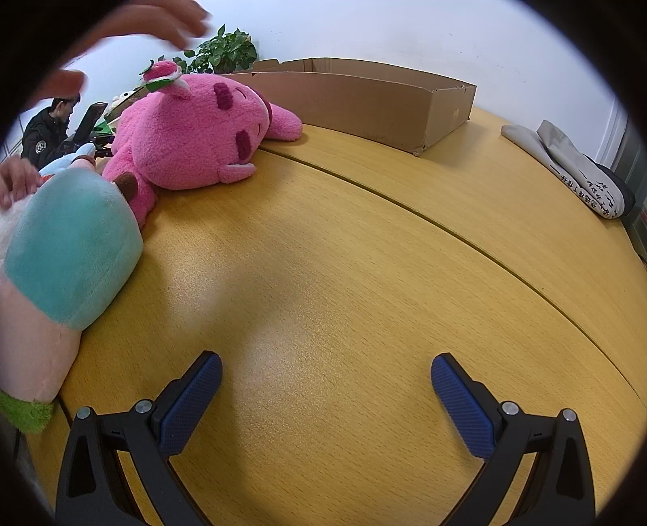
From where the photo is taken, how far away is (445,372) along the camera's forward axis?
0.307 ft

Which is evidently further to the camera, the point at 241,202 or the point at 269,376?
the point at 241,202

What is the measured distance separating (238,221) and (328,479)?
17.8 centimetres

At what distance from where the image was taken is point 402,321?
0.429 feet

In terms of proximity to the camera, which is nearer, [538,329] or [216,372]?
[216,372]

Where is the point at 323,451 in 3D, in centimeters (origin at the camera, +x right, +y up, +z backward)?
(-0.1, -7.6, -9.2)

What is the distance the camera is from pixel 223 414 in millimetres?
100

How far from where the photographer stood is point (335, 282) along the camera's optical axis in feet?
0.481

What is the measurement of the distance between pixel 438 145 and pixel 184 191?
0.316 meters

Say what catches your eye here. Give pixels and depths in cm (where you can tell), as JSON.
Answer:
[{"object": "cardboard box", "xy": [364, 101], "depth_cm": 22.6}, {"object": "seated person", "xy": [48, 129]}]

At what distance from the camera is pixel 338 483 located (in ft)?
0.270

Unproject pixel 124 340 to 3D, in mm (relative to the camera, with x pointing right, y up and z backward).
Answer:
(-130, -40, -120)

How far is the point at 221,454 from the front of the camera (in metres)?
0.088

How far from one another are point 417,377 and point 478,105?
0.915 m

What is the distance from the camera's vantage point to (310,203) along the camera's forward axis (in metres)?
0.191

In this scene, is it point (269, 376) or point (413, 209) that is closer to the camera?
point (269, 376)

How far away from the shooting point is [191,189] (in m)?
0.215

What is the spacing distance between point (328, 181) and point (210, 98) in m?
0.130
